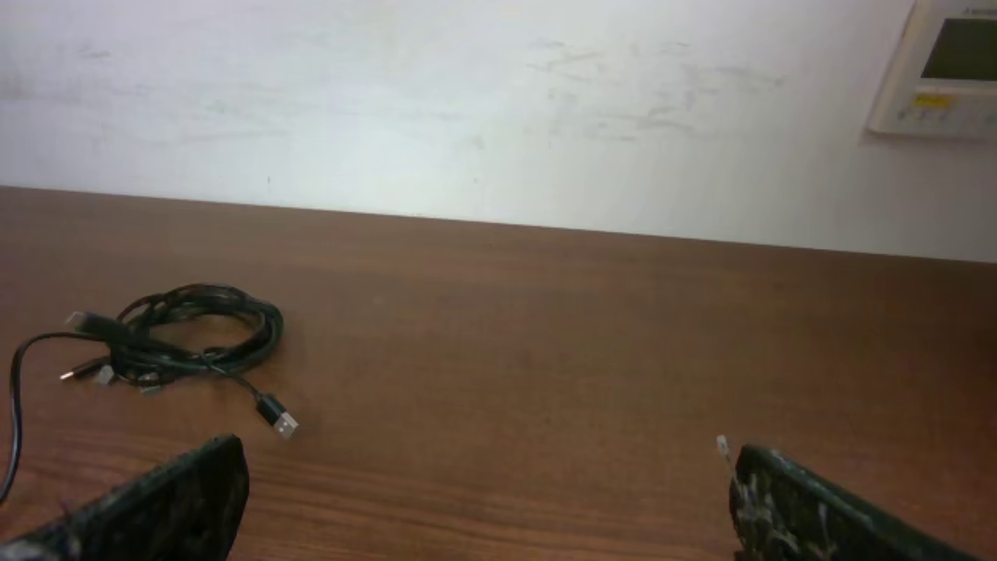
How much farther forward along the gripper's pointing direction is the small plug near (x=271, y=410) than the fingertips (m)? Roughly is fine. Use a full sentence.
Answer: The approach-axis offset between the TCP and the small plug near (x=271, y=410) is 0.19 m.
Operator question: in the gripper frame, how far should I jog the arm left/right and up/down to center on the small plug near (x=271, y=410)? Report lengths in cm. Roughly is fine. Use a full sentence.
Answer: To line the gripper up with the small plug near (x=271, y=410) in its own frame, it should move 14 cm to the left and 14 cm down.
